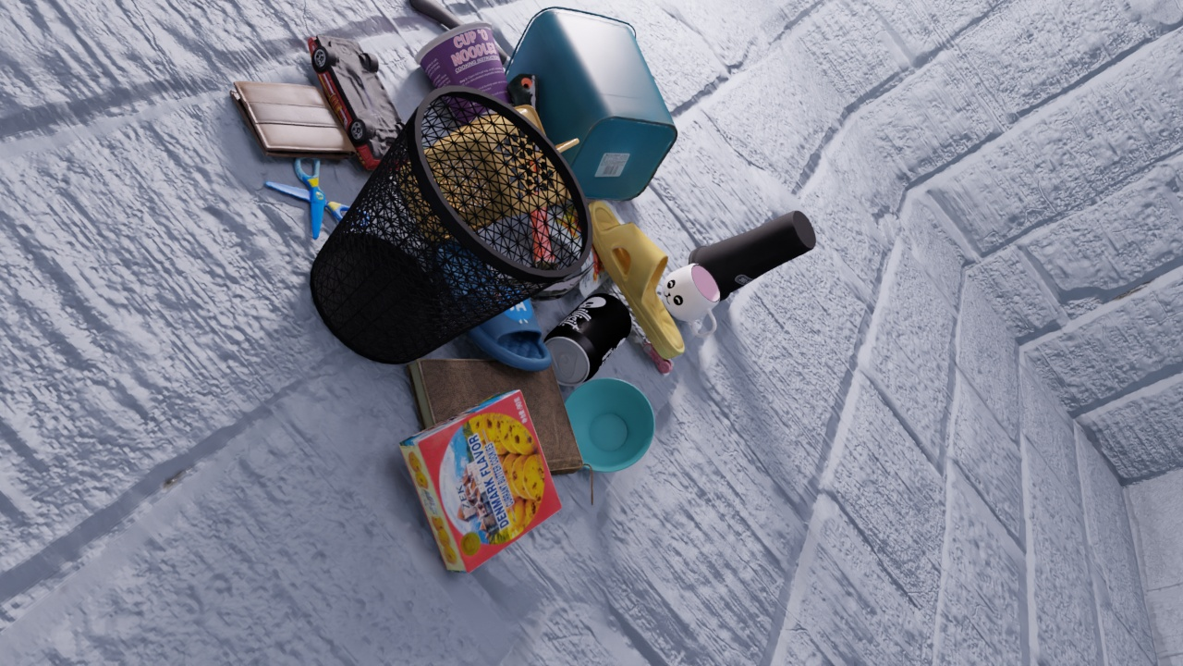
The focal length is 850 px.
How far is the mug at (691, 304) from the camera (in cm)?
138.7
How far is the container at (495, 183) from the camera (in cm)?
105.0
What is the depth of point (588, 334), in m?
1.10
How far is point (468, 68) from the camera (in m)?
1.16
